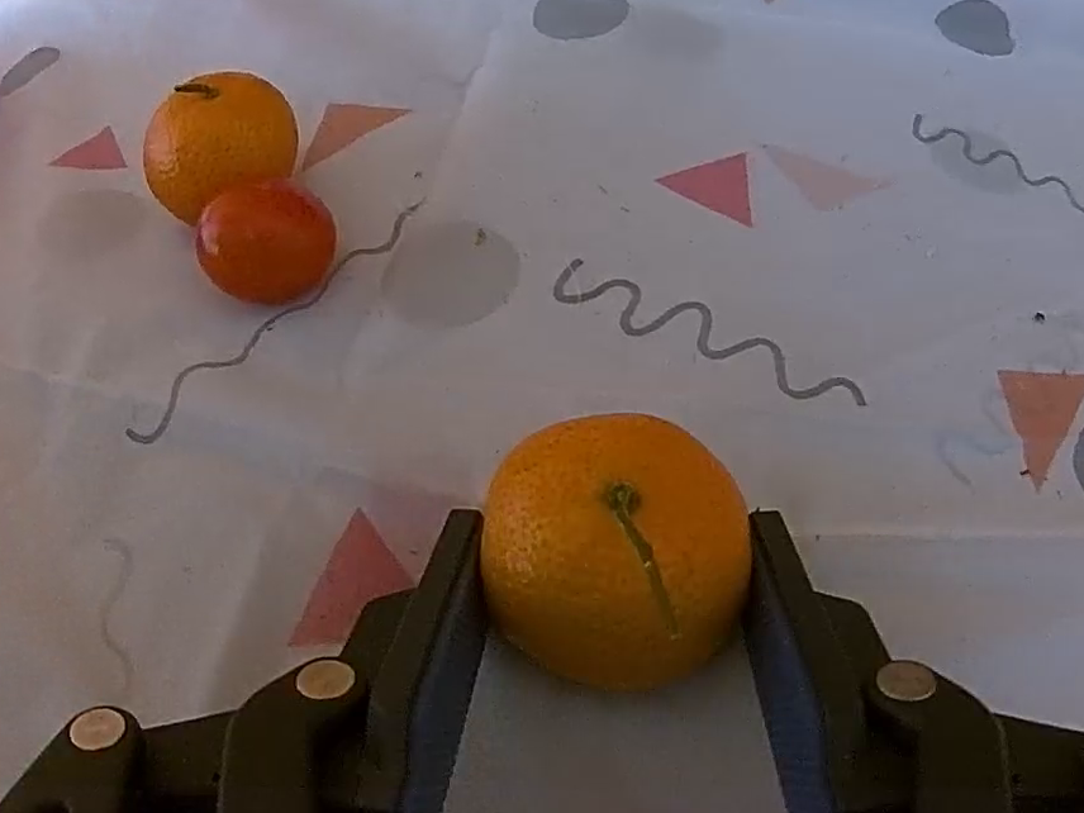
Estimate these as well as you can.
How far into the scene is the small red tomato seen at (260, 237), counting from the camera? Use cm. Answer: 14.8 cm
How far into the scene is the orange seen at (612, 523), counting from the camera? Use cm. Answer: 9.8 cm
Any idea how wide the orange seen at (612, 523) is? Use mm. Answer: 37 mm
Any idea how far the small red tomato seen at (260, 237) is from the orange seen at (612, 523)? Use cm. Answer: 9.8 cm
